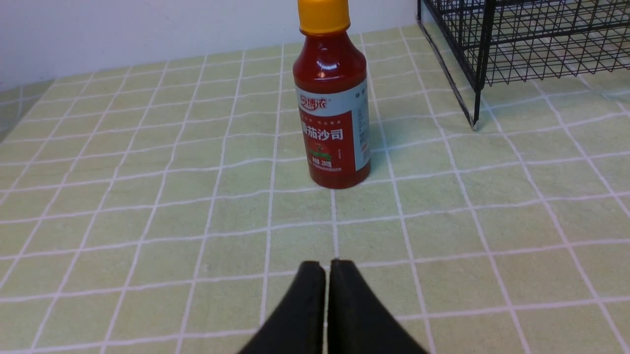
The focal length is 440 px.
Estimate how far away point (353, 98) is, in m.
0.299
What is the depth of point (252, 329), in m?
0.267
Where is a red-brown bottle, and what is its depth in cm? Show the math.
Pixel: (332, 103)
Edges: (296, 95), (367, 92)
Size in pixels = √((367 - 296)² + (95 - 92)²) = 71 px
Real size ≈ 4.8 cm
Depth = focal length · real size / size in pixels = 440 · 4.8 / 71 = 29.7 cm
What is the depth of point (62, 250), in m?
0.337
